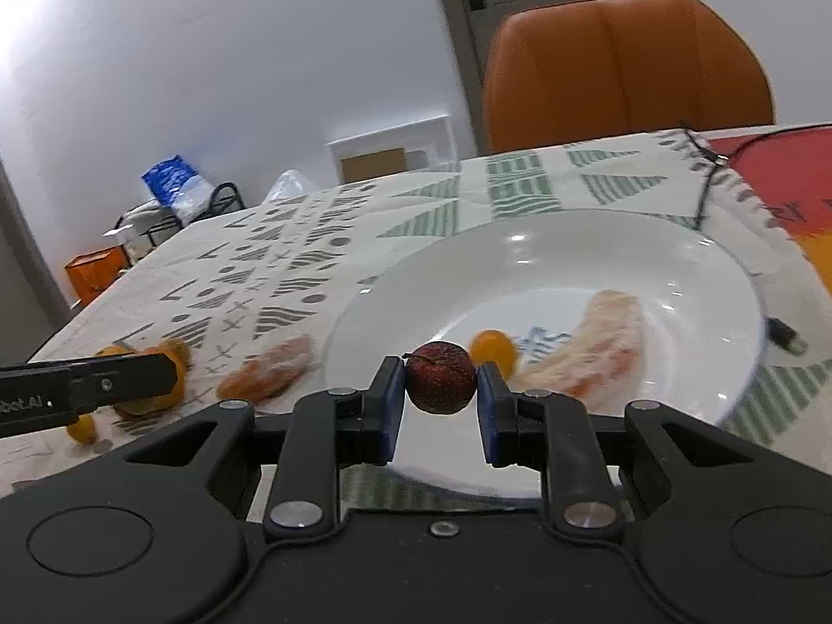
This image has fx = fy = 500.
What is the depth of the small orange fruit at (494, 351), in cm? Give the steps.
Actual span ≈ 2.3 cm
Opposite edges: (471, 342), (516, 360)
Apparent span = √((516 − 471)² + (360 − 342)²) = 48 px
Distance from the camera = focal length × actual span ÷ apparent span = 500 × 2.3 ÷ 48 = 24.0 cm
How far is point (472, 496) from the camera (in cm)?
14.9
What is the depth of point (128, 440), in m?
0.262
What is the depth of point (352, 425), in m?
0.093
